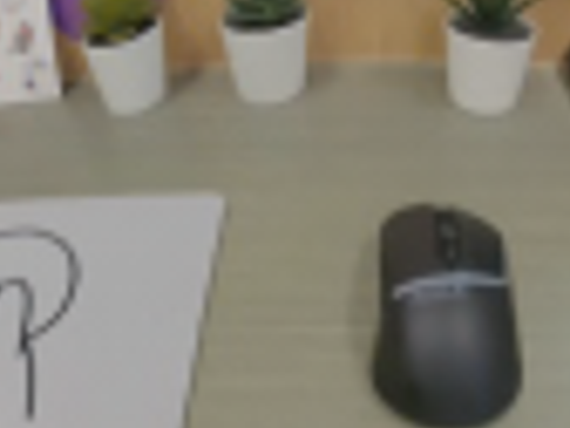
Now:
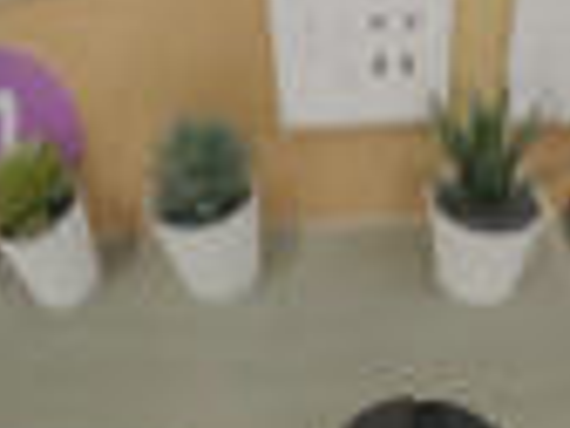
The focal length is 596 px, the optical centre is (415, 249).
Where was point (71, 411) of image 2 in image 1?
[132, 177]
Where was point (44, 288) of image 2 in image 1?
[116, 100]
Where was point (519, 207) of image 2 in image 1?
[515, 28]
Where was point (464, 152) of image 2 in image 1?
out of view
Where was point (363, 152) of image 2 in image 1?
out of view
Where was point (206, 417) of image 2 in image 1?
[250, 175]
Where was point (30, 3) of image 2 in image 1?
out of view
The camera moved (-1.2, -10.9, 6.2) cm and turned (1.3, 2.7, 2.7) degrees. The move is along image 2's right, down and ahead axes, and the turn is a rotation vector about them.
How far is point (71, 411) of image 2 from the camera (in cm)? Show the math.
In image 1: (132, 177)
Lens distortion: too large to triangulate
Estimated depth ≈ 25.6 cm
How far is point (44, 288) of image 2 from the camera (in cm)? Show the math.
In image 1: (116, 100)
Lens distortion: too large to triangulate
Estimated depth ≈ 28.8 cm
